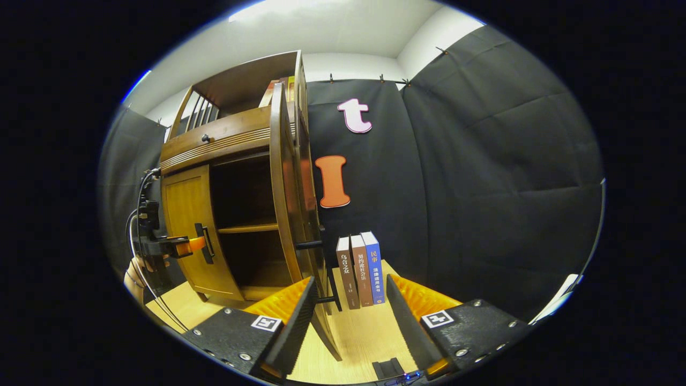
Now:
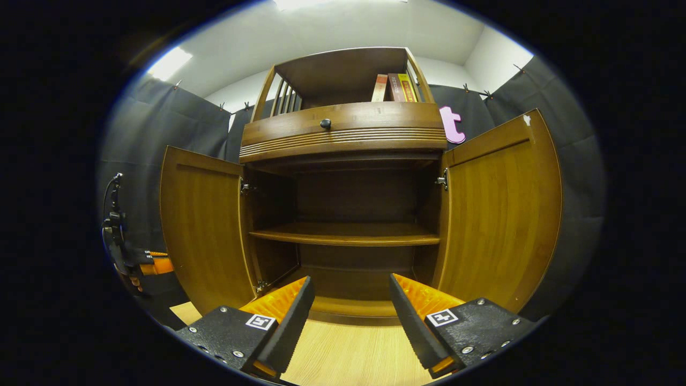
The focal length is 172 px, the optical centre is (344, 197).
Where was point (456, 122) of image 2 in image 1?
[363, 112]
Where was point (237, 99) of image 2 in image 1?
[172, 113]
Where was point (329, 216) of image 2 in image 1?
[243, 215]
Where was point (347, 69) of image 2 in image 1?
[250, 79]
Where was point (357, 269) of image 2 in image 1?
[278, 262]
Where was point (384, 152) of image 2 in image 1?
[246, 155]
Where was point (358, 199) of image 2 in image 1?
[264, 197]
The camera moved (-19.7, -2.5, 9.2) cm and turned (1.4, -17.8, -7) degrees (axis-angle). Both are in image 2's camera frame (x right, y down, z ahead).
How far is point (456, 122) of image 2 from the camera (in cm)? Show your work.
Match in image 1: (363, 112)
Lens distortion: too large to triangulate
Depth by eye ≈ 77.4 cm
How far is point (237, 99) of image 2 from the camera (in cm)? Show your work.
Match in image 1: (172, 113)
Lens distortion: too large to triangulate
Depth by eye ≈ 107.7 cm
